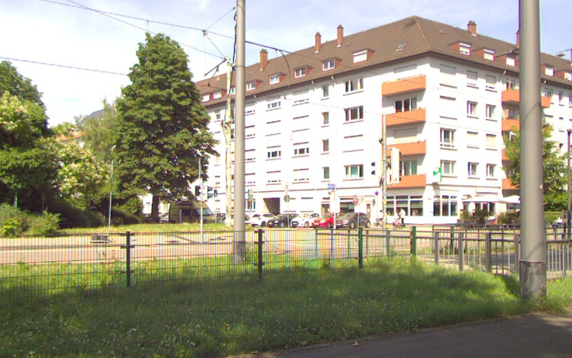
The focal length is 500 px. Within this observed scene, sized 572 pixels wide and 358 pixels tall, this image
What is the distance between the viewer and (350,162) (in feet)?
175

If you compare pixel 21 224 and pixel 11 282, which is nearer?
pixel 11 282

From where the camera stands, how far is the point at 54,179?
3433 cm

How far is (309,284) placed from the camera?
8992mm

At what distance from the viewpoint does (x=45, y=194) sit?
3632cm

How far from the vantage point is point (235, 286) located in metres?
8.66

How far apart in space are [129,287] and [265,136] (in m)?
53.9

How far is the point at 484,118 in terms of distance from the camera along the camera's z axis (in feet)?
175

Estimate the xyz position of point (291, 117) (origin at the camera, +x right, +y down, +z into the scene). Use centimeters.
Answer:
(47, -677, 5893)

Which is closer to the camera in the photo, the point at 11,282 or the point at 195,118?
the point at 11,282

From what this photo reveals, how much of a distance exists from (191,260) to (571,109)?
6229 cm

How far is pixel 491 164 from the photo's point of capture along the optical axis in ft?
177

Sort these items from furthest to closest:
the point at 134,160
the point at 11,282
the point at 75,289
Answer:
the point at 134,160, the point at 11,282, the point at 75,289

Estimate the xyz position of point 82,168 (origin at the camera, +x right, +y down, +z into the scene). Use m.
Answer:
(-13.12, -0.67, 31.37)

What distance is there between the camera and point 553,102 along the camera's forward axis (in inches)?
2416

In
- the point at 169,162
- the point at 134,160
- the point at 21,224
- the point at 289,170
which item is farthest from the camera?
the point at 289,170

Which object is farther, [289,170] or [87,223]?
[289,170]

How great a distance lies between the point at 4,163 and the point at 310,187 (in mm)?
33892

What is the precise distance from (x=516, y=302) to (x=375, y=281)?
247 cm

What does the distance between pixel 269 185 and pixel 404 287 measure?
52.1 metres

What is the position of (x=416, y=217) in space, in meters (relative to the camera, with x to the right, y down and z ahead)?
(11.94, 3.43, 48.21)

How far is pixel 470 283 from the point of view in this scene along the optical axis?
932 cm

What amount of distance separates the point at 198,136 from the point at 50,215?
57.0ft
